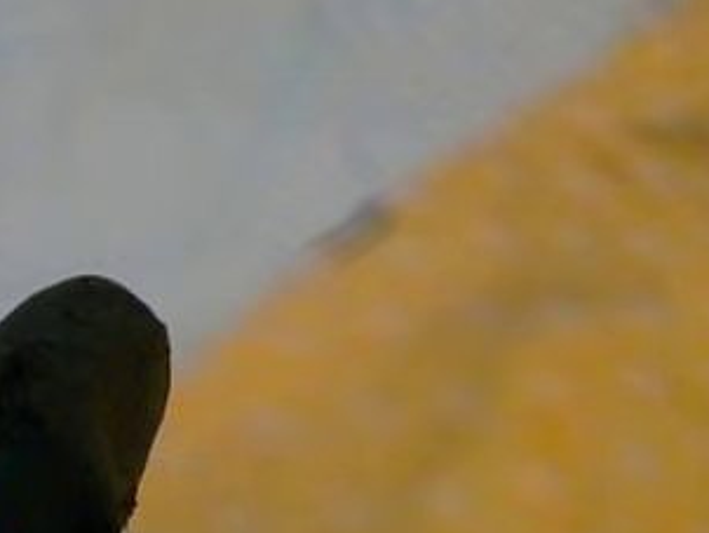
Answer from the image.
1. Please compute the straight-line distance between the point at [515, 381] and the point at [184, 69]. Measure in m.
0.20
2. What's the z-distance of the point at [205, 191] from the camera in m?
0.33
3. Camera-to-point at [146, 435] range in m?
0.10
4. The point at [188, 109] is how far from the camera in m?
0.37
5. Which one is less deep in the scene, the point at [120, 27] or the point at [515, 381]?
point at [515, 381]
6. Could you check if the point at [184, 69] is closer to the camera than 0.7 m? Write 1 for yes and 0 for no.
1
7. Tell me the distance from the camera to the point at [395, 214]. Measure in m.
0.30
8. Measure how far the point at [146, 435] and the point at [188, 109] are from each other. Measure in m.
0.28
